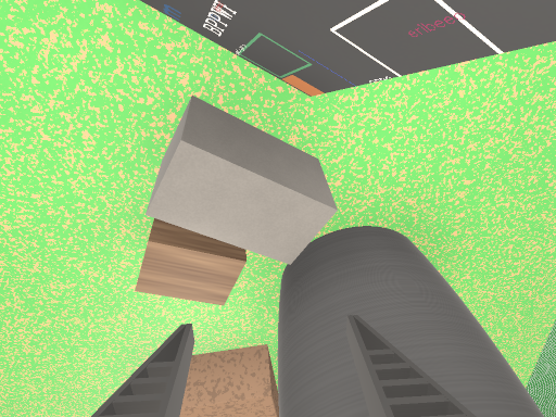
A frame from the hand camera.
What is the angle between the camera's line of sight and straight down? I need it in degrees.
39°
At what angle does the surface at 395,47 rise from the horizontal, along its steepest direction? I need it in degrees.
61°
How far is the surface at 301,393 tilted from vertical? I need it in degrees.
2°
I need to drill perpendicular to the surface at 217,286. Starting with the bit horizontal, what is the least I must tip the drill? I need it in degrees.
90°
